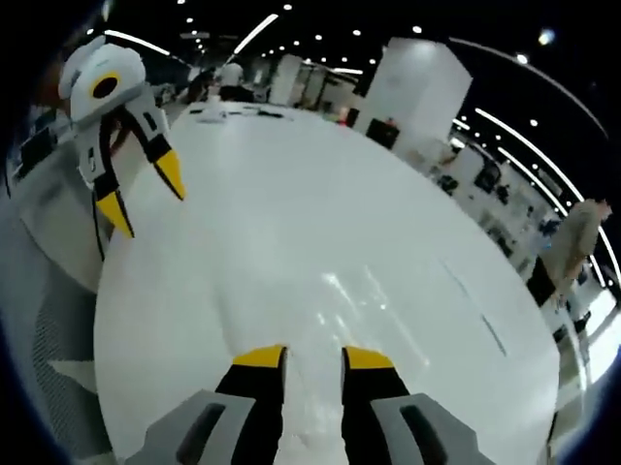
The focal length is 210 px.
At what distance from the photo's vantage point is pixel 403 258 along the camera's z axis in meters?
0.336

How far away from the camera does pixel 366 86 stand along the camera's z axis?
2.434 m

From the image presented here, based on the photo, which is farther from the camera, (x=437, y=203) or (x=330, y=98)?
(x=330, y=98)

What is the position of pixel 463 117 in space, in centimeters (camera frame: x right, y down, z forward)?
(355.8, -301.9, 305.7)

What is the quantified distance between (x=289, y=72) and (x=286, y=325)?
5.485 m

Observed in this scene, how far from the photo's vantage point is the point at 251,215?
0.983 ft

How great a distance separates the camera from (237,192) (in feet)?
1.089

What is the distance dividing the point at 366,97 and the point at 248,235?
9.832 feet

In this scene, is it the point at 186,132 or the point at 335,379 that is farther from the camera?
the point at 186,132

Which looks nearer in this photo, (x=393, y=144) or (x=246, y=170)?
(x=246, y=170)

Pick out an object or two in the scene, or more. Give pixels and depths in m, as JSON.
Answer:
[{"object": "white square pillar", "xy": [416, 88], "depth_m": 1.572}]

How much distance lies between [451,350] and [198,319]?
0.327 m

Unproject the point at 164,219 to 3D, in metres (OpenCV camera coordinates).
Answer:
(-0.209, -0.039, 0.238)

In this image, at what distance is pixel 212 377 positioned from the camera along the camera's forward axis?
0.135m

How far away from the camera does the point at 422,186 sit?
30.40 inches

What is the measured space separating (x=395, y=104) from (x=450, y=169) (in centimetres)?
102.7

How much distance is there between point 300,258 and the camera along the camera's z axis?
10.50 inches

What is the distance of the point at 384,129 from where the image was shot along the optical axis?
202.2 cm
